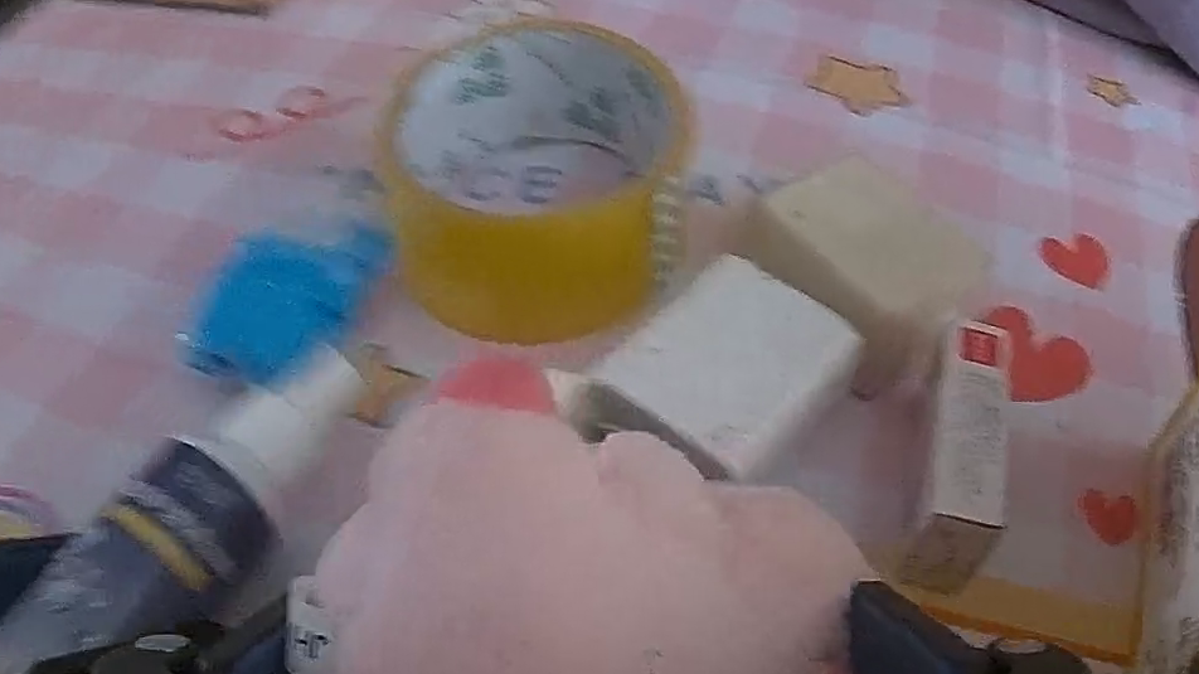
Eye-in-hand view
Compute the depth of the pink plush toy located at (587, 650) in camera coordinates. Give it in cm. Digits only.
9.6
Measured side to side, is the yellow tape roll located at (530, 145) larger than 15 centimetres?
no
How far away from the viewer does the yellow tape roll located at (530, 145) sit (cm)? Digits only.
29.5
